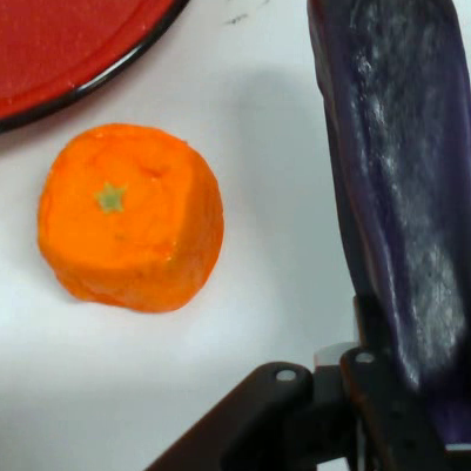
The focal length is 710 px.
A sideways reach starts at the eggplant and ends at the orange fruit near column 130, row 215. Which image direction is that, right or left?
Left
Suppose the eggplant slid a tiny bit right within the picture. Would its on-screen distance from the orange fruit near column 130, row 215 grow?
Yes
